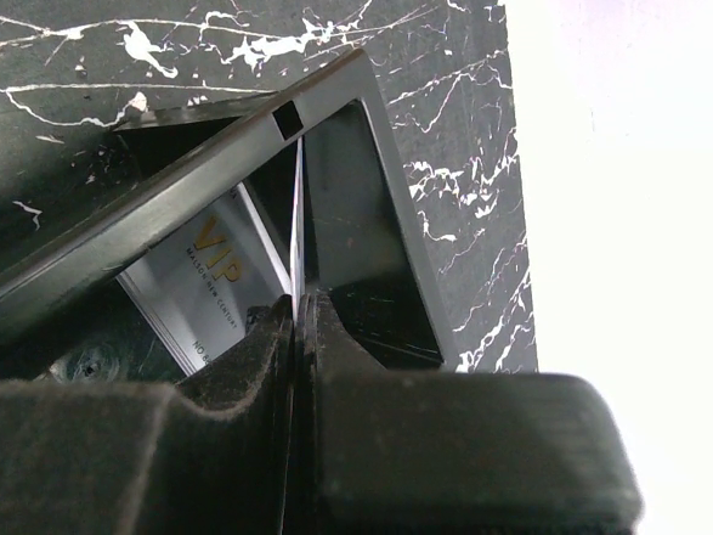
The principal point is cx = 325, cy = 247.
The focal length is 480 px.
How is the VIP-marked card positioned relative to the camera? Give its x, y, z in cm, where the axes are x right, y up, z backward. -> (-4.2, -1.2, -17.4)
